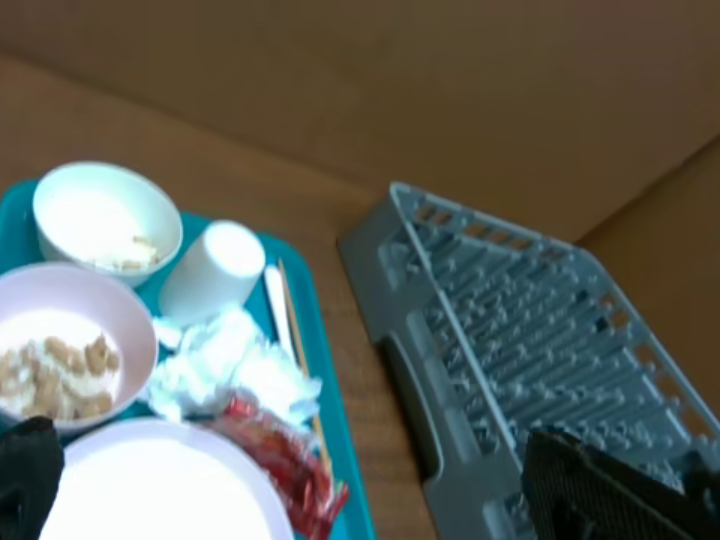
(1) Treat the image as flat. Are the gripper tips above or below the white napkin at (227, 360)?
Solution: below
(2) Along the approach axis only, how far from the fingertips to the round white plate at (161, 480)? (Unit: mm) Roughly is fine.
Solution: roughly 165 millimetres
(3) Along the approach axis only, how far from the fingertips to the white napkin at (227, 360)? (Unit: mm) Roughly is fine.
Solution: roughly 246 millimetres
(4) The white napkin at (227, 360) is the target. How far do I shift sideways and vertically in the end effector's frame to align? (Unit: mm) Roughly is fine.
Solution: left by 53 millimetres and down by 162 millimetres
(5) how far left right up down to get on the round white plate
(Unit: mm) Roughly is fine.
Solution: left by 91 millimetres and down by 203 millimetres
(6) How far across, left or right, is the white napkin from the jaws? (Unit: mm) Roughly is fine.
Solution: left by 53 millimetres
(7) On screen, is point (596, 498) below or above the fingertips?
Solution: below
